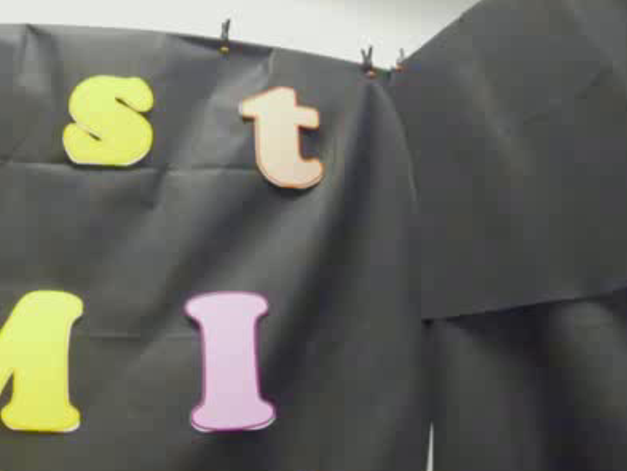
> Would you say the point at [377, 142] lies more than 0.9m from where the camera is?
yes
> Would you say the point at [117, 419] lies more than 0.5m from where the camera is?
yes
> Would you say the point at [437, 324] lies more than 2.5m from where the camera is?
no
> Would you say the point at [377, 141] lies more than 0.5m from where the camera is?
yes
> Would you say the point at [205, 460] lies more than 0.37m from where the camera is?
yes
